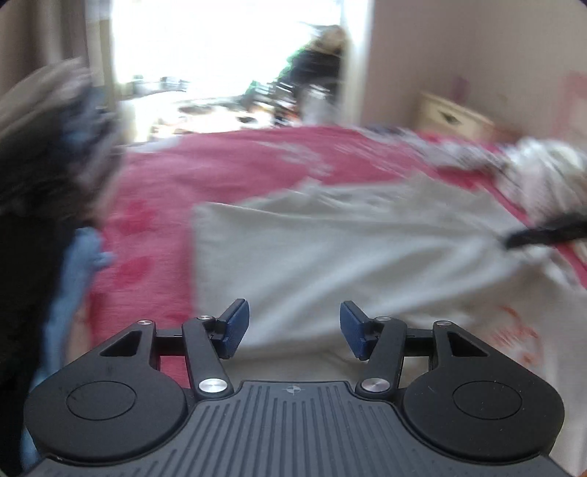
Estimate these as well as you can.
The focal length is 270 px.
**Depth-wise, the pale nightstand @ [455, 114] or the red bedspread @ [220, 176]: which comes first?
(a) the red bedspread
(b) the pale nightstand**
a

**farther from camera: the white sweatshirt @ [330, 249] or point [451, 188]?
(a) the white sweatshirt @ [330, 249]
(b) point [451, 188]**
b

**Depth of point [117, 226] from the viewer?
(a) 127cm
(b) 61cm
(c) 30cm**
c

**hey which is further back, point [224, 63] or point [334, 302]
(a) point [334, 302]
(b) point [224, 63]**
b

